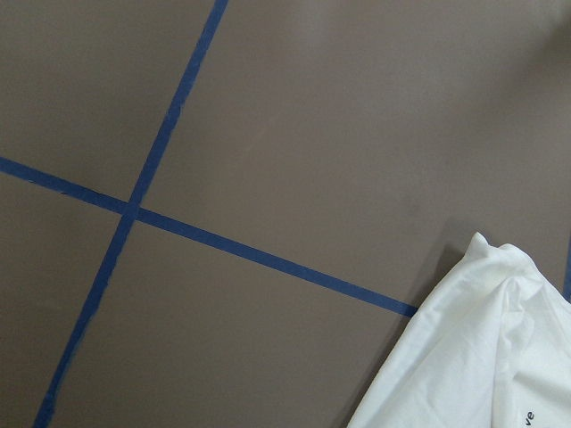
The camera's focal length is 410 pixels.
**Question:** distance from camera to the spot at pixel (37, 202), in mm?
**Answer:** approx. 294 mm

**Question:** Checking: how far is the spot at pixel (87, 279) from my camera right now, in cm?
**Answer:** approx. 29.3 cm

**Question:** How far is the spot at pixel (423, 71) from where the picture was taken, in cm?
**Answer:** approx. 39.4 cm

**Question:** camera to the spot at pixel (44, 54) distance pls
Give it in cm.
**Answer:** approx. 31.1 cm

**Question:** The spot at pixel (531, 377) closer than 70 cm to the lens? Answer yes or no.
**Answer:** yes

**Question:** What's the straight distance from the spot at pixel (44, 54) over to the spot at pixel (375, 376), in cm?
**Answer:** approx. 35.8 cm

